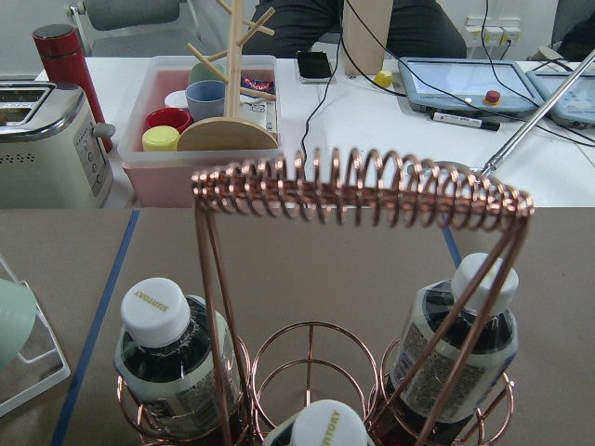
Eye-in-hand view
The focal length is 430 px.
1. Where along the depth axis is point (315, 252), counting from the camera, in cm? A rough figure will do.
52 cm
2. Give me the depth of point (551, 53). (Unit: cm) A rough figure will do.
152 cm
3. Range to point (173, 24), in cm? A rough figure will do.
212 cm
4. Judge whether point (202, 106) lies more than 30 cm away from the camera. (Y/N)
Y
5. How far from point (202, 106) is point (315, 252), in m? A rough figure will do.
0.35 m
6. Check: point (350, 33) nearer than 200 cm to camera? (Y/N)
Y
